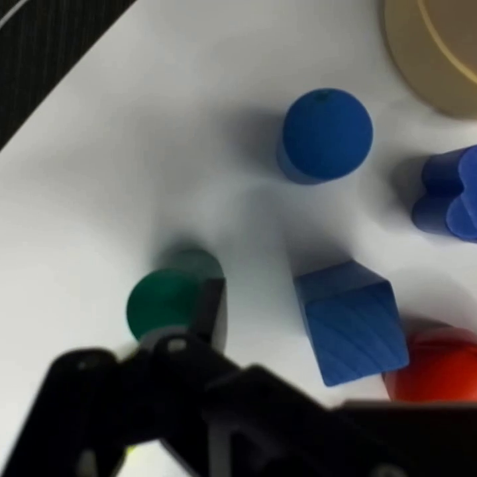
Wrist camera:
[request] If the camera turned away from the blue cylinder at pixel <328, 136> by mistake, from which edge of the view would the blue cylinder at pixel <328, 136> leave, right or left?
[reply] right
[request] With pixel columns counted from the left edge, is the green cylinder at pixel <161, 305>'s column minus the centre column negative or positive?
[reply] negative
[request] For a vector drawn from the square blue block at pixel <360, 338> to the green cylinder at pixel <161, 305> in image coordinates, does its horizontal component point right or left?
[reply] left
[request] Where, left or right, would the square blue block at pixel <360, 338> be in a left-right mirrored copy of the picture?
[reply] left
